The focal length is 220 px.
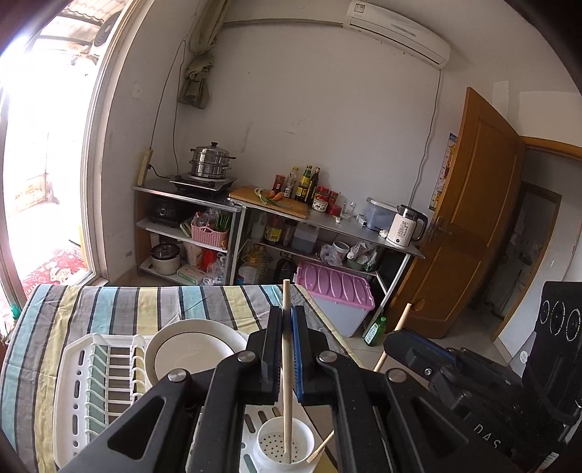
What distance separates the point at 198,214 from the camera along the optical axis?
4.132 feet

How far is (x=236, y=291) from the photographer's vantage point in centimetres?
52.5

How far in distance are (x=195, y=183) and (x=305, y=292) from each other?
3.055 feet

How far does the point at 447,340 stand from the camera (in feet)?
5.310

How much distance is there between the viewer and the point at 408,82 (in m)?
1.109

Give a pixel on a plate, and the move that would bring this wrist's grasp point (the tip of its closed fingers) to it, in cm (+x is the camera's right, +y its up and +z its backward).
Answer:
[193,349], offset (-13.6, -10.1, -14.9)

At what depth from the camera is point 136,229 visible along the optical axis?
1.256 metres

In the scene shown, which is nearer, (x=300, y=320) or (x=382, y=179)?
(x=300, y=320)

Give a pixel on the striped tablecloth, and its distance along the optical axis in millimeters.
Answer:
(146, 302), 395 millimeters

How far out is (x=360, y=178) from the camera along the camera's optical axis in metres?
1.470

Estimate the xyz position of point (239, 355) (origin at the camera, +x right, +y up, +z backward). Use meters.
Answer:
(-0.019, -0.039, -0.079)

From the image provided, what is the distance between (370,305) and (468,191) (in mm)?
1022

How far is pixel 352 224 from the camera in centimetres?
137.6

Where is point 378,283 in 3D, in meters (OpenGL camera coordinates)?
(0.660, -0.214, -1.541)

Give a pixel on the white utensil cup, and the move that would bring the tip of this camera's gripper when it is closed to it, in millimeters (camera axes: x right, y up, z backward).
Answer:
[302, 444], offset (18, -194, -68)

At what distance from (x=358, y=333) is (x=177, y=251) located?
142.9 cm

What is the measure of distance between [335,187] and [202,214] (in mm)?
914

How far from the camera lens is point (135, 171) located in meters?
1.055

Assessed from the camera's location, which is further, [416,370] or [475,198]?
[475,198]

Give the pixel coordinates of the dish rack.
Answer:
(78, 382)

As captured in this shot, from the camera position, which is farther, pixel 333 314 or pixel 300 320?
pixel 333 314
